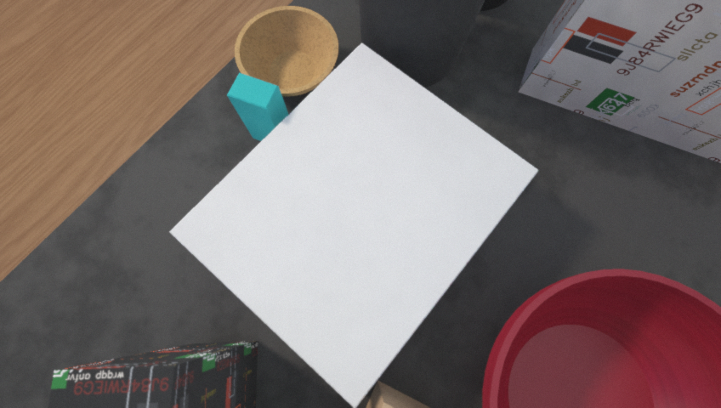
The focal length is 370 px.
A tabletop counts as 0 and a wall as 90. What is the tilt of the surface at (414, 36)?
88°.
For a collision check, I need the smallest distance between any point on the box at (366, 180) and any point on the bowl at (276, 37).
1.0 cm.
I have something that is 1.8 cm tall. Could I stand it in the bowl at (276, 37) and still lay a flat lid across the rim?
Yes.
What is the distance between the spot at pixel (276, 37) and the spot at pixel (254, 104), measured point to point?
10.6 cm.
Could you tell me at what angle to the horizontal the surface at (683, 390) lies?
51°.
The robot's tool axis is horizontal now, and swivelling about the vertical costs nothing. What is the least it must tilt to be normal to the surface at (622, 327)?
43°.
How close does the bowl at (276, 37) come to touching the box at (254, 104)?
0.9 cm.
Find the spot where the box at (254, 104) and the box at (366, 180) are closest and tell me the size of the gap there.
0.7 cm.
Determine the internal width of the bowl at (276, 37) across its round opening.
7.5 cm.
